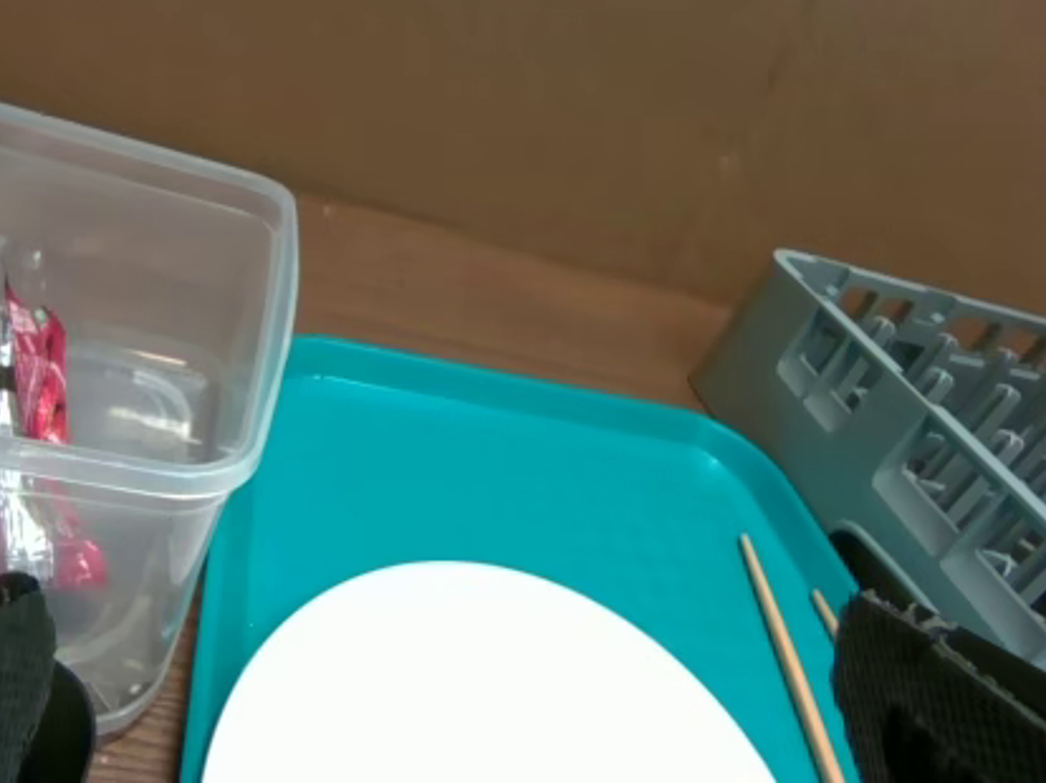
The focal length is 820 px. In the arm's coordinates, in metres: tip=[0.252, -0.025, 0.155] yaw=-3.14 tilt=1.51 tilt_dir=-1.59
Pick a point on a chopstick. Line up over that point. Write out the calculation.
Chopstick: at (794, 678)
Where the gripper would land: below the picture
Error right in the picture ≈ 0.210 m
Error up in the picture ≈ 0.158 m
Picture right, in the arm's axes = (cos(yaw), sin(yaw)) = (cos(-3.14), sin(-3.14)) = (-1.000, -0.002)
Picture up, in the arm's axes = (-sin(yaw), cos(yaw)) = (0.002, -1.000)
Move = error right × picture right + error up × picture up = 0.210 × (-1.000, -0.002) + 0.158 × (0.002, -1.000) = (-0.210, -0.158) m
New position = tip + move = (0.252, -0.025) + (-0.210, -0.158) = (0.042, -0.183) m
Length of the move = √((-0.210)² + (-0.158)²) = 0.263 m
Lined up already (within 0.02 m)? 0.263 ≥ 0.02, so no
